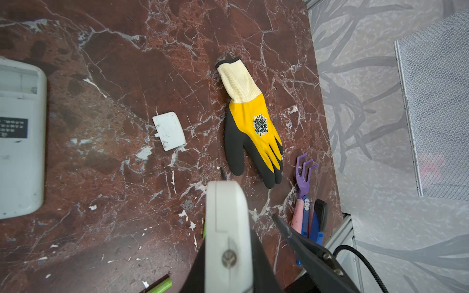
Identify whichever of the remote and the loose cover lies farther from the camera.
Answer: the loose cover
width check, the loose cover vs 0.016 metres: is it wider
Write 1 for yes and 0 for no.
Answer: 1
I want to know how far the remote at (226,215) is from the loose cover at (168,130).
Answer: 0.205 metres
